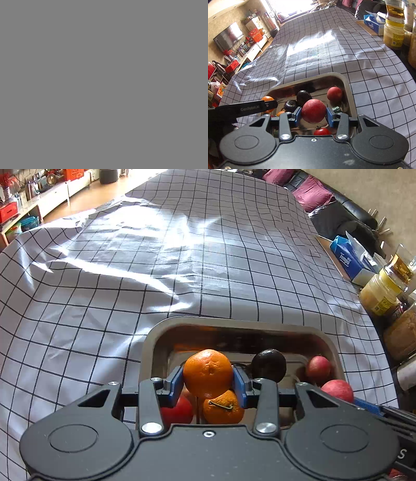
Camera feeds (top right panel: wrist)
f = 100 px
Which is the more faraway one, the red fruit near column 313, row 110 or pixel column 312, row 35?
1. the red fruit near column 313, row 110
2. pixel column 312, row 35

2.

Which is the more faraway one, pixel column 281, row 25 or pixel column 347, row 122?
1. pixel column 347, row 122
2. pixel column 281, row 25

2.

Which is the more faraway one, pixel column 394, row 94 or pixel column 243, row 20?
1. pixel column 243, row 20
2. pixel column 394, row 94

1.

